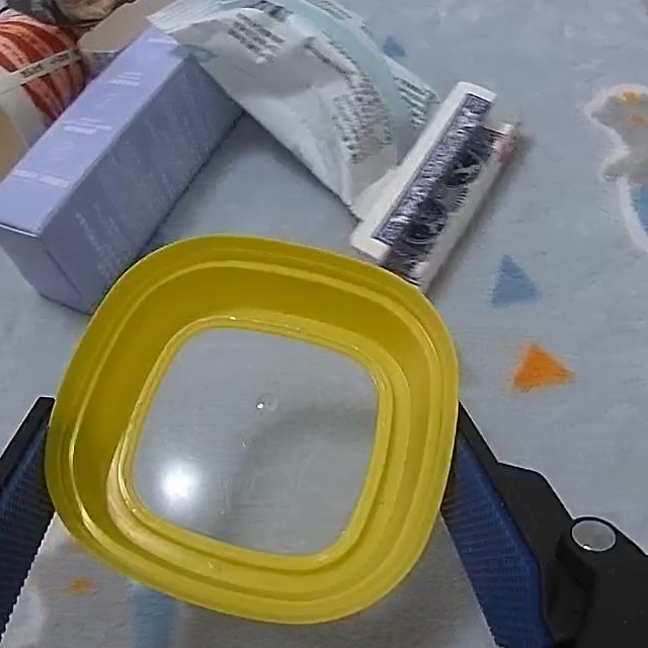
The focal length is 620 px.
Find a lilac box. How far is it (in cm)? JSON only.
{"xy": [87, 195], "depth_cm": 18.7}
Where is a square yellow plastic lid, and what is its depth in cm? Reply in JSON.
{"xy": [273, 287], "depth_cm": 13.0}
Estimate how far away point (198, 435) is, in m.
0.169
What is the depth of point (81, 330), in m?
0.203
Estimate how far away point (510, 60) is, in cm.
24.0
